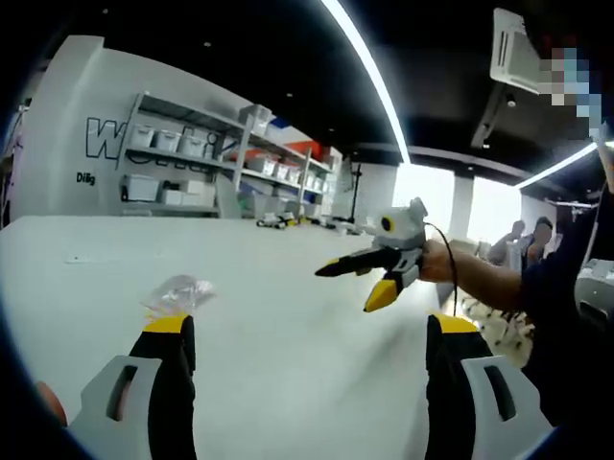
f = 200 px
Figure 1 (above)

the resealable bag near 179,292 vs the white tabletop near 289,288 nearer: the resealable bag
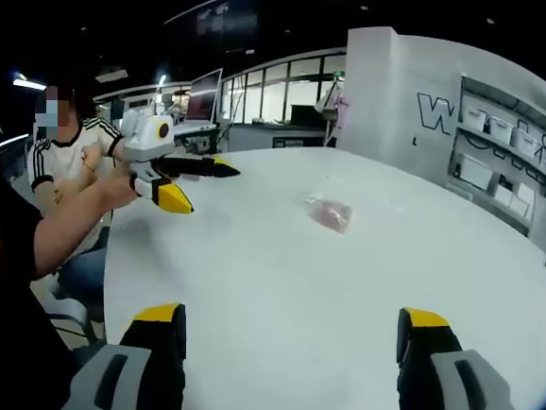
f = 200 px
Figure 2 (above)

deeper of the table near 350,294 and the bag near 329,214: the bag
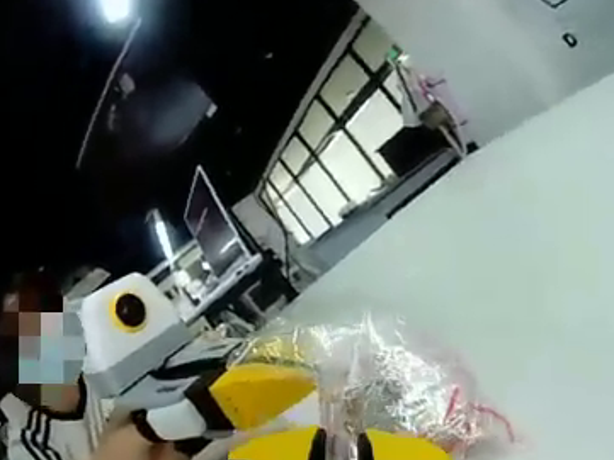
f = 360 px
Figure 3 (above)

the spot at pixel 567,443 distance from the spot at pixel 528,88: 2.74m
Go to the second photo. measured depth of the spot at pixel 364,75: 2.10m
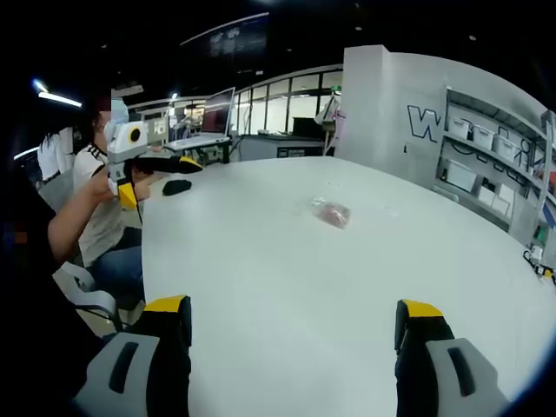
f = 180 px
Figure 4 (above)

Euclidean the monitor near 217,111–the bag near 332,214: 0.74m
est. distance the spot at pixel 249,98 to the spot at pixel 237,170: 5.09m
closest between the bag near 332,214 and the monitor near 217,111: the bag
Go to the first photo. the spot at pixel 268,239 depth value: 0.87m
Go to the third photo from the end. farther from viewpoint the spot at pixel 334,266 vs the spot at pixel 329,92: the spot at pixel 329,92
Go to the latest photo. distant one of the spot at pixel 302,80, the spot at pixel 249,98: the spot at pixel 249,98
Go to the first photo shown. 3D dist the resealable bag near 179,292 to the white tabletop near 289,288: 0.22m
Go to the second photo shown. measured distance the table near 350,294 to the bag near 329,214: 0.19m
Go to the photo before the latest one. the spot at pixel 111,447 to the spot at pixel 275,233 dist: 5.76m
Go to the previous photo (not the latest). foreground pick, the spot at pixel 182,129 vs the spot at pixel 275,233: the spot at pixel 182,129
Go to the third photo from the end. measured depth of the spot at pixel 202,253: 0.26m
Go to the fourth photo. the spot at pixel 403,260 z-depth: 0.29m
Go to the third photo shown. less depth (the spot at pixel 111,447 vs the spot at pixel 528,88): the spot at pixel 111,447
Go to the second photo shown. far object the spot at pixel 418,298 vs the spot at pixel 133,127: the spot at pixel 133,127
